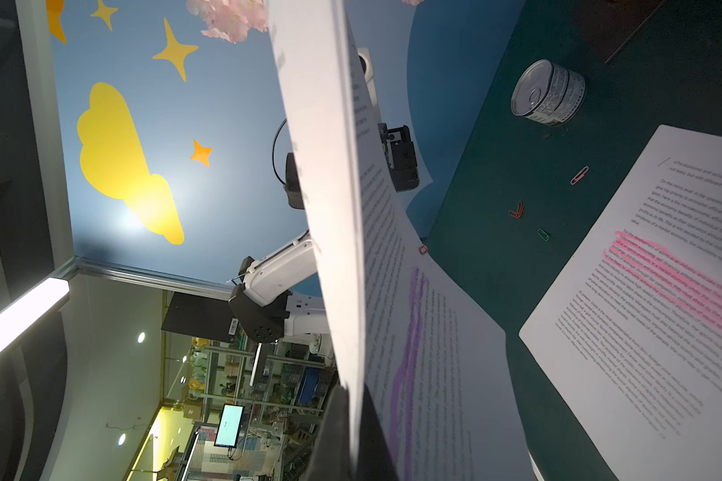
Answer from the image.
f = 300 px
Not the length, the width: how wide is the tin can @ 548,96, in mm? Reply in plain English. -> The real width of the tin can @ 548,96 is roughly 94 millimetres.
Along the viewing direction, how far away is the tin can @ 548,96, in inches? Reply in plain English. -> From where the picture was taken, the tin can @ 548,96 is about 17.0 inches away.
